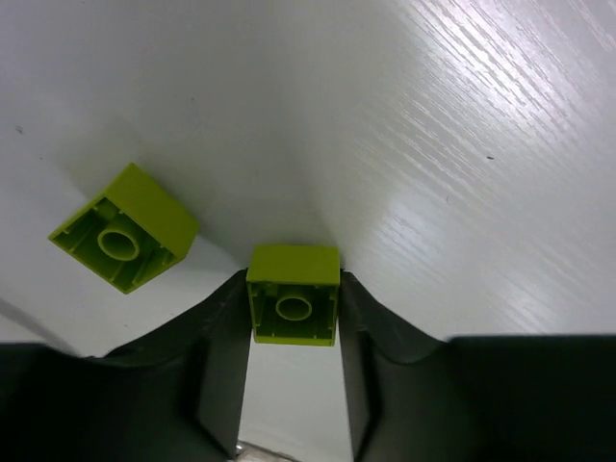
the small lime-yellow lego located at 294,294 range from camera:
13.4 cm
depth to point 50,64:
10.7 cm
point 534,66 depth:
10.2 cm
point 59,239 distance from lens:
11.8 cm
point 77,116 range from camera:
11.6 cm
point 58,181 depth estimate:
13.0 cm
point 122,187 depth from viewpoint:
11.3 cm
